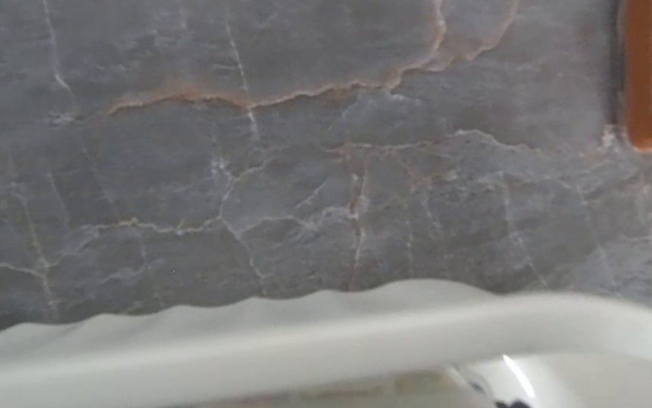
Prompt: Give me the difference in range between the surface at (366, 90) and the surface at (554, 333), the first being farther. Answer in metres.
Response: 0.061

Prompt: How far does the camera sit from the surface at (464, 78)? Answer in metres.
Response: 0.127

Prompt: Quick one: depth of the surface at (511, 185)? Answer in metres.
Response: 0.131

